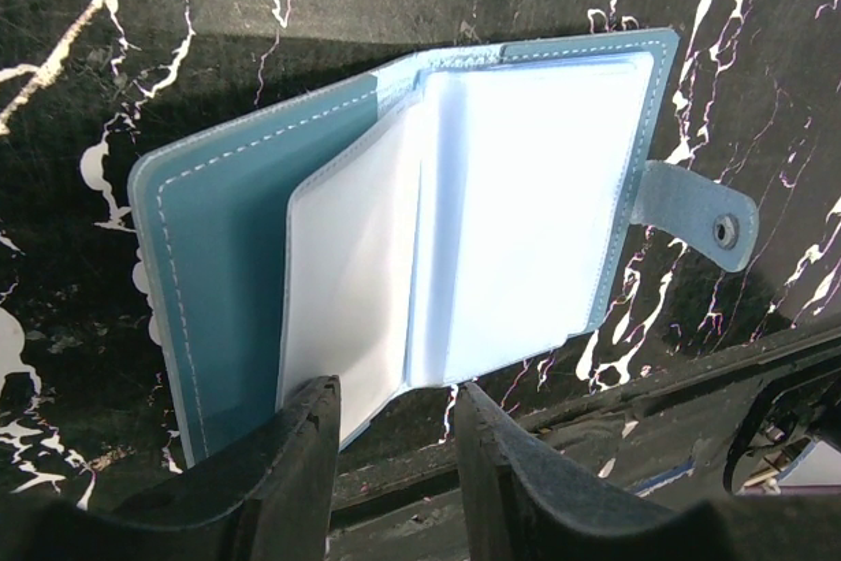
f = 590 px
Q: you're the gripper. is the wallet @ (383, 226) less than 20 mm from your fingertips? Yes or no?
A: no
